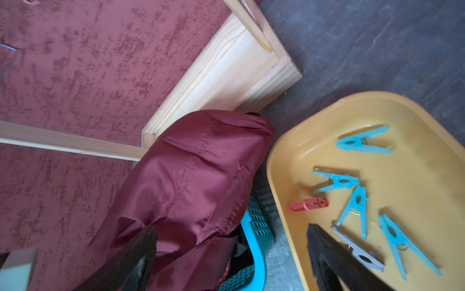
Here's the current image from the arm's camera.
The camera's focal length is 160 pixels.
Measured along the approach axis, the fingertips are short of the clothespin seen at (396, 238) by 0.051 m.
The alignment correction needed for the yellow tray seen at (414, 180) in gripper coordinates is 0.202 m to the right and 0.027 m down.
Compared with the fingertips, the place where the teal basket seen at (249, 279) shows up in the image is lower.
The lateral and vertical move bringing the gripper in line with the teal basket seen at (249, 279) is 0.022 m to the right and 0.127 m down.
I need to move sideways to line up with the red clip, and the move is 0.108 m to the right.
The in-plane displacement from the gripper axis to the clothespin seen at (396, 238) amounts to 0.176 m to the right and 0.074 m down.
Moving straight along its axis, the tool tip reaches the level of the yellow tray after 0.082 m.
